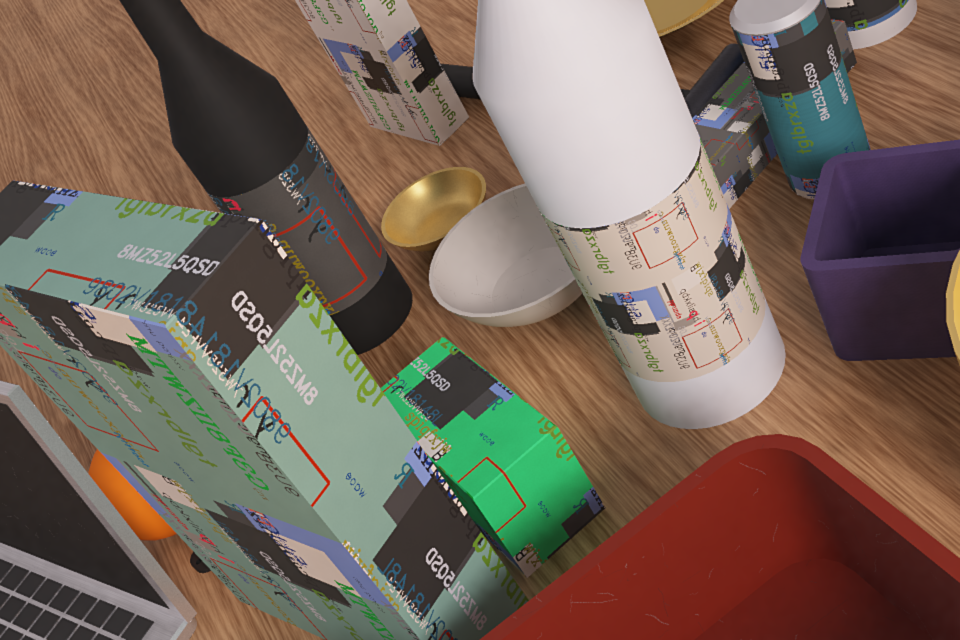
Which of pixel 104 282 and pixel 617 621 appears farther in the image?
pixel 617 621

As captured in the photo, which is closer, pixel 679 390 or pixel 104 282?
pixel 104 282

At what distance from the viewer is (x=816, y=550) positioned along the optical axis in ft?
2.14

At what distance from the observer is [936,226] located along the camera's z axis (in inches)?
29.92

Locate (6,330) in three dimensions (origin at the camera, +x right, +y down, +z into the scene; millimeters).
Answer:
(-222, 5, 640)

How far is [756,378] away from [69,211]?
36.5 cm

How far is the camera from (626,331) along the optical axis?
27.97 inches

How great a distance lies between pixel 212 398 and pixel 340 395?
0.06m

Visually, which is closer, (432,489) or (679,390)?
(432,489)

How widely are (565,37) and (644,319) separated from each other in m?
0.17

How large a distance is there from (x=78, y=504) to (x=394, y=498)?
0.23 meters

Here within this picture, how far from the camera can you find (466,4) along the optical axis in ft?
3.99

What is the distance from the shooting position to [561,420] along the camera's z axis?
801mm

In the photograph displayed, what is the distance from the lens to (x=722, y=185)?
0.86m

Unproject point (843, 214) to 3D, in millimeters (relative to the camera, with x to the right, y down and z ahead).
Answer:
(202, -59, 756)

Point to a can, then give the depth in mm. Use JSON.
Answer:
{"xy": [799, 85], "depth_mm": 776}

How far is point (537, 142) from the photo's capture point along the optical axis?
2.060 ft

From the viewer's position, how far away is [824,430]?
0.71 m
